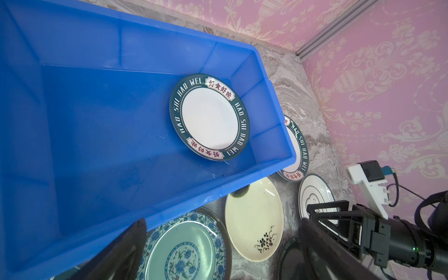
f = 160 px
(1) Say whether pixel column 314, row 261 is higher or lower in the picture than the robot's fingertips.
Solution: lower
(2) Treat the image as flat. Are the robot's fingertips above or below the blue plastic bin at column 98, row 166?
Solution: below
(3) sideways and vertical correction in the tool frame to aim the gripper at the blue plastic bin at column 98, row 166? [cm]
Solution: left: 16.6 centimeters and down: 4.1 centimeters
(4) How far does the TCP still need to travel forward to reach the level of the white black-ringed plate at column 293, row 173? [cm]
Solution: 27.4 centimeters
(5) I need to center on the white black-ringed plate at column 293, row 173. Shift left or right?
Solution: right
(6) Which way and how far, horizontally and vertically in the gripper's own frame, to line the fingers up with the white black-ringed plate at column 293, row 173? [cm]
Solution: right: 19.5 centimeters and down: 18.3 centimeters
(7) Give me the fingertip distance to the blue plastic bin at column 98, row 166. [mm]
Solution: 206 millimeters
